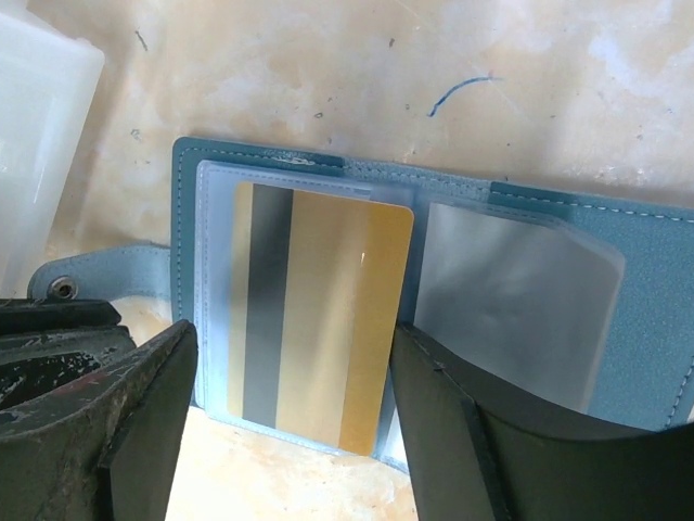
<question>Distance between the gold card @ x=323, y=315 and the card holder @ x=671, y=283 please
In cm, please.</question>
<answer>~9.1 centimeters.</answer>
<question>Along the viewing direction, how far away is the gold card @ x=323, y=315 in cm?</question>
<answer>~14.3 centimeters.</answer>
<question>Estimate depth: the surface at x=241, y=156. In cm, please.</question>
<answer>~14.7 centimeters.</answer>
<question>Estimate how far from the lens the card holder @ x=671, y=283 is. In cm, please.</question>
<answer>~12.3 centimeters.</answer>
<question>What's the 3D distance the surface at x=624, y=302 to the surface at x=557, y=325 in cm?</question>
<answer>~1.7 centimeters.</answer>
